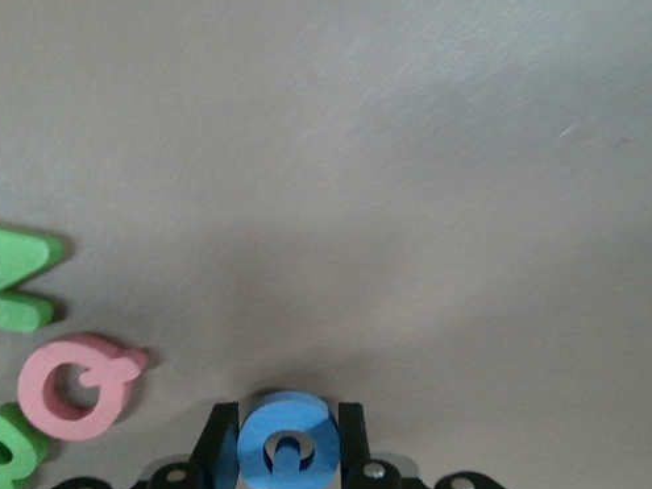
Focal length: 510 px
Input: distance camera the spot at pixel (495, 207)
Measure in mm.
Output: 163
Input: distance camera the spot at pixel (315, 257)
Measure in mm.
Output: 162
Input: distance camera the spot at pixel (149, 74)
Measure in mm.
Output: 153
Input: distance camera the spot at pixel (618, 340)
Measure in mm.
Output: 170
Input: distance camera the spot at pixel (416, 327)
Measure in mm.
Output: 166
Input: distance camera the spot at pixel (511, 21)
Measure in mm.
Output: 156
